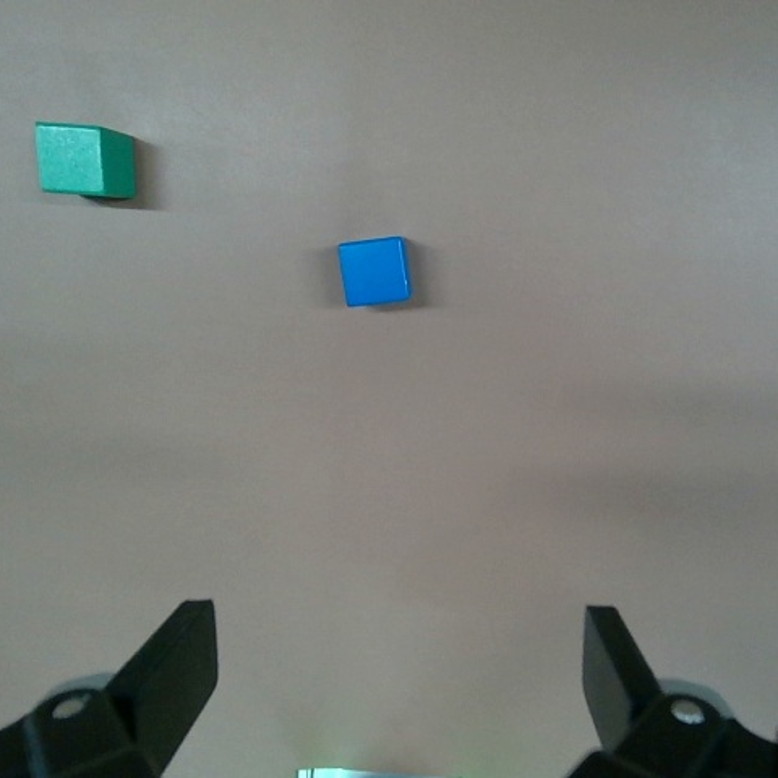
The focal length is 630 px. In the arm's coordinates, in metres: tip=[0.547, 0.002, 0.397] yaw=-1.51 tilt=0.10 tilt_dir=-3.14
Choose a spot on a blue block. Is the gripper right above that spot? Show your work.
Blue block: pixel (373, 266)
Where the gripper would land: (434, 362)
Gap right in the picture ≈ -0.045 m
Gap up in the picture ≈ 0.084 m
Picture right, in the arm's axes = (cos(yaw), sin(yaw)) = (cos(-1.51), sin(-1.51)) = (0.061, -0.998)
Picture up, in the arm's axes = (-sin(yaw), cos(yaw)) = (0.998, 0.061)
Move = gap right × picture right + gap up × picture up = -0.045 × (0.061, -0.998) + 0.084 × (0.998, 0.061) = (0.081, 0.050) m
New position = tip + move = (0.547, 0.002) + (0.081, 0.050) = (0.628, 0.052) m
Length of the move = √(0.081² + 0.050²) = 0.095 m
Lined up (within 0.02 m)? 0.095 ≥ 0.02, so no
